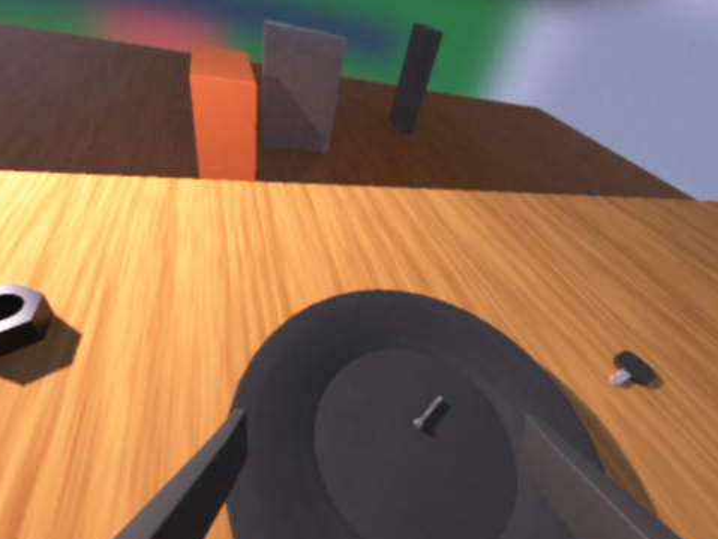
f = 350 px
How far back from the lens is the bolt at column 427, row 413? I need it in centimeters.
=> About 19.2 cm.
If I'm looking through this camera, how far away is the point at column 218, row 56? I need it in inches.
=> About 54.6 in.
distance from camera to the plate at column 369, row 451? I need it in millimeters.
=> About 174 mm.
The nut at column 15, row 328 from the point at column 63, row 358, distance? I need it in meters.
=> About 0.025 m.
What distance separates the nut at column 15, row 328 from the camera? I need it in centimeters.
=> About 17.3 cm.
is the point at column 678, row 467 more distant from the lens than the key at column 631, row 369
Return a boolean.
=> False
